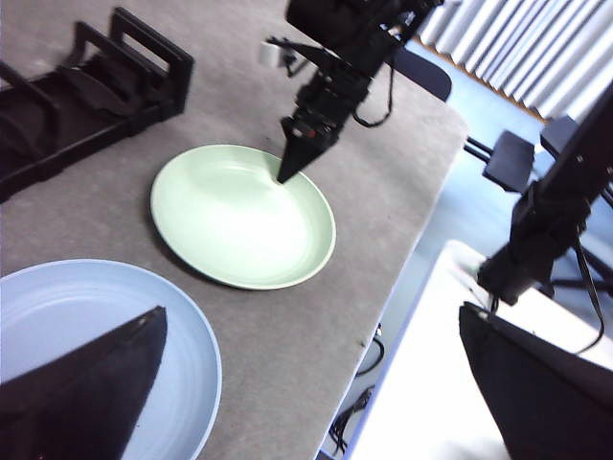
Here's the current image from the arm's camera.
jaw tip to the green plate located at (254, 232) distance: 35.8cm.
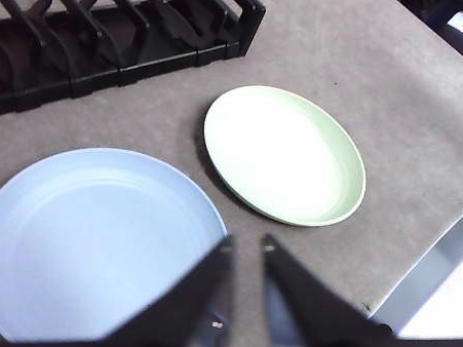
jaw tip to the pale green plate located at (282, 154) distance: 42.3cm.
